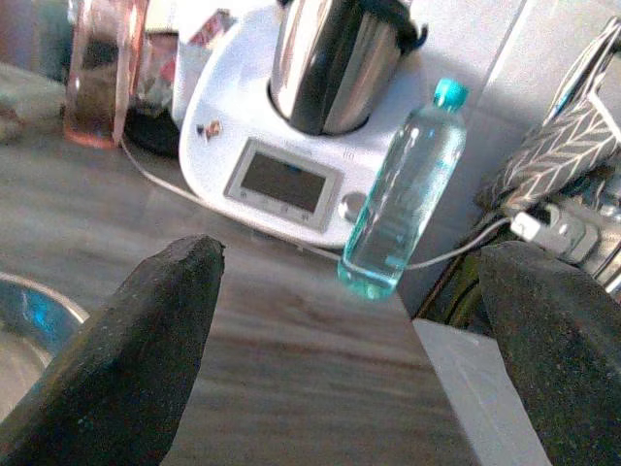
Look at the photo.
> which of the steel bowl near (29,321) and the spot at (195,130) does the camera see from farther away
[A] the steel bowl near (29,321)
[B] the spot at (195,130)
[B]
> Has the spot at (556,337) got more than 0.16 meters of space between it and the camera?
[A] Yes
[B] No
[B]
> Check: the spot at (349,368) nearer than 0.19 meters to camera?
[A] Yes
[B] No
[B]
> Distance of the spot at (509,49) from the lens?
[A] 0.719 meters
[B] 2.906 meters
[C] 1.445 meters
[A]
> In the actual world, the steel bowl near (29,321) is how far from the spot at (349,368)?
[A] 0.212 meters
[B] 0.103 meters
[A]
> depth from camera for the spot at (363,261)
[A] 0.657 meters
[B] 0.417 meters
[B]
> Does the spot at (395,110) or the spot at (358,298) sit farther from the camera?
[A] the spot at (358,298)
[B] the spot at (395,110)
[B]
